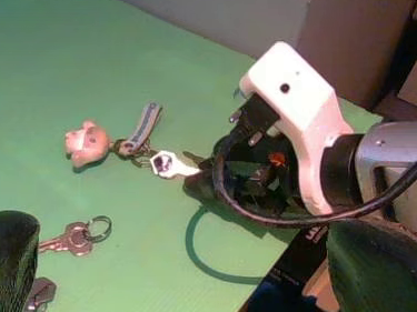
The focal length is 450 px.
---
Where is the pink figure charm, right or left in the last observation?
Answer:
left
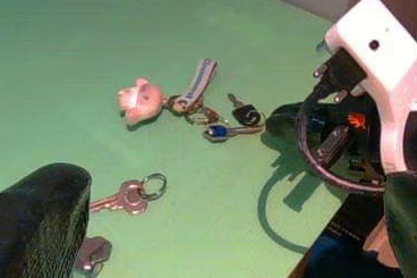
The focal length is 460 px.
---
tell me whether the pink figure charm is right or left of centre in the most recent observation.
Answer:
left
